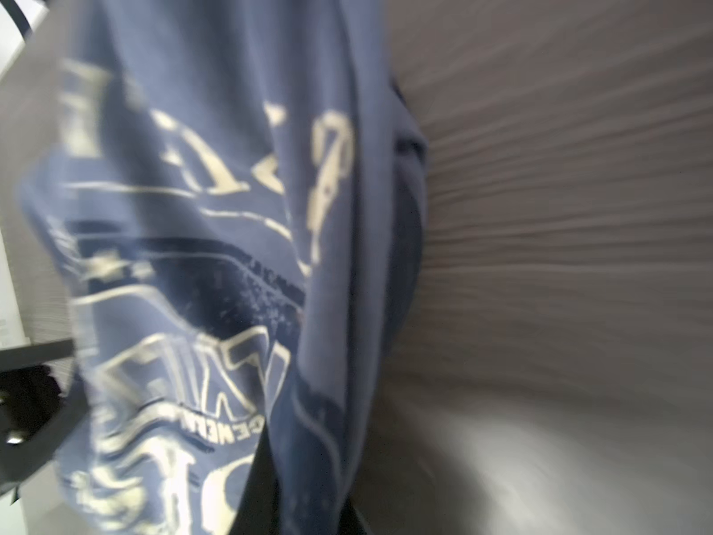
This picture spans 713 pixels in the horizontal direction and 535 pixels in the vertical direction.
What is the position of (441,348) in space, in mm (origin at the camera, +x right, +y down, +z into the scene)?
(28, 26, 105)

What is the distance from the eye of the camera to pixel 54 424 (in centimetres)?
13.4

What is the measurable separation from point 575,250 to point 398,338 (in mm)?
57

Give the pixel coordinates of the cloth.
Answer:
[231, 231]

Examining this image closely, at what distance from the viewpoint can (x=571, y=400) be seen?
0.295ft

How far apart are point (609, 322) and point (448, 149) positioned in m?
0.061

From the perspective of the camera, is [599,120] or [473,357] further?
[473,357]

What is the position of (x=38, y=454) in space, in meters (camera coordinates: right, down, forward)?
(-0.155, 0.085, 0.129)

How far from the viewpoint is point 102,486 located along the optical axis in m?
0.140

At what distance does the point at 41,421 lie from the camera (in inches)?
5.29

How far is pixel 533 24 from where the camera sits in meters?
0.083

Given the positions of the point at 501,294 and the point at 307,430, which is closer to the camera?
the point at 307,430

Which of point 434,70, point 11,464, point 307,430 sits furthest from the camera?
point 11,464

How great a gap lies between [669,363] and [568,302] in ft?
0.075

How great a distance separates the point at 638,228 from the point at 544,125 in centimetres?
3.2

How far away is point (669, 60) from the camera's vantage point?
74mm

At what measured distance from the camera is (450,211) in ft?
0.321

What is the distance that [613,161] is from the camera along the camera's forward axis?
8.0 centimetres
